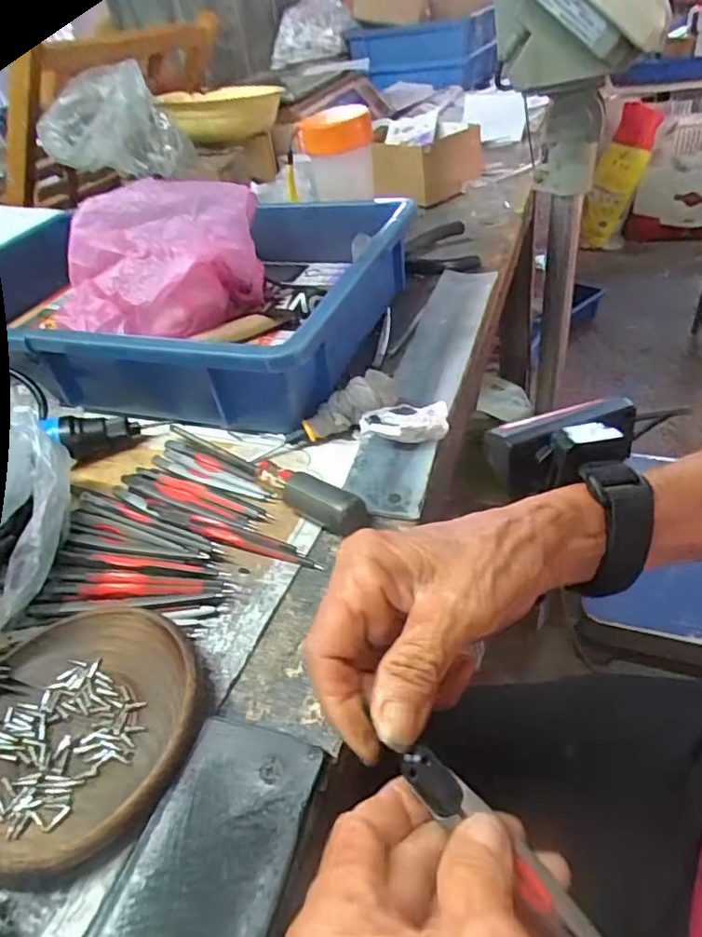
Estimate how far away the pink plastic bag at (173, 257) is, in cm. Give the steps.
Opposite edges: (67, 263), (263, 264)
True size ~ 17.2 cm
Size in pixels = sqrt((263 - 67)**2 + (264 - 263)**2) = 196 px
Focal length ~ 600 px
Depth = focal length * true size / size in pixels = 600 * 17.2 / 196 = 52.7 cm
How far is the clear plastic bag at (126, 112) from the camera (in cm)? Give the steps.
Opposite edges: (37, 137), (189, 137)
True size ~ 20.0 cm
Size in pixels = 189 - 37 = 152 px
Depth = focal length * true size / size in pixels = 600 * 20.0 / 152 = 78.9 cm
